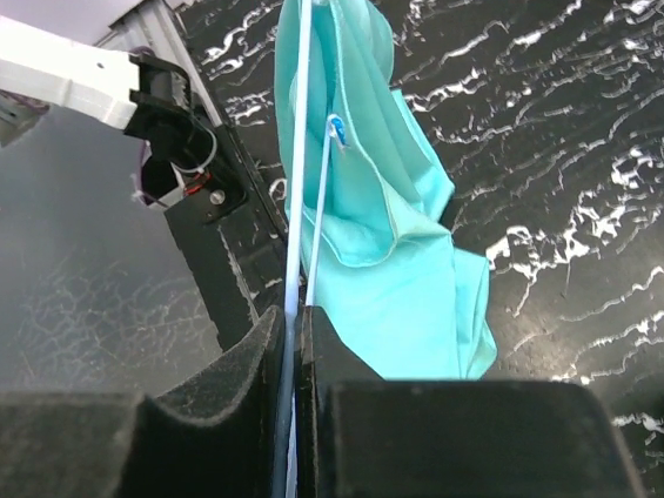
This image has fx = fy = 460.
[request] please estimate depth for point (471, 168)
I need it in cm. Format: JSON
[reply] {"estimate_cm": 49.9}
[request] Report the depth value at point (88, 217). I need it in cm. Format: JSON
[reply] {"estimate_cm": 63.9}
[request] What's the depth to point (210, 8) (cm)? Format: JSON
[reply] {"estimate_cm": 69.1}
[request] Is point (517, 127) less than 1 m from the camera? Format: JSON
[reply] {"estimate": true}
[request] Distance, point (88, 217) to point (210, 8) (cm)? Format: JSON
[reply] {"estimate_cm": 35.8}
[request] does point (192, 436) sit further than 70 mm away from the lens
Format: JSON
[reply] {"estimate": false}
